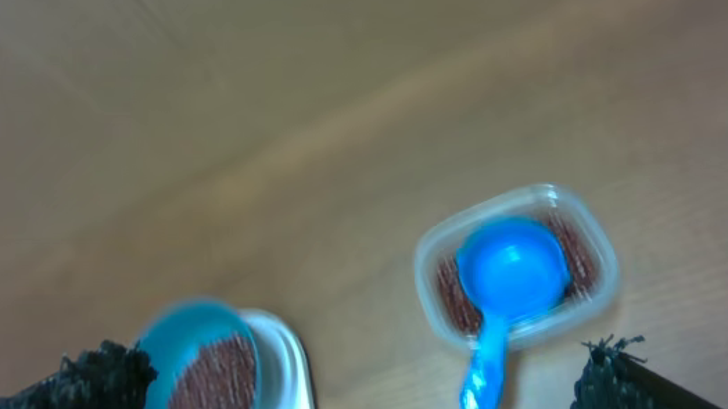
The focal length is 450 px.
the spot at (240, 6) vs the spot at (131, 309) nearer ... spot at (240, 6)
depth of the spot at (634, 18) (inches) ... 21
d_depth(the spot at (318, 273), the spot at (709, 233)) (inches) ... 5
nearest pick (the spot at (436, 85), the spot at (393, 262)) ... spot at (393, 262)
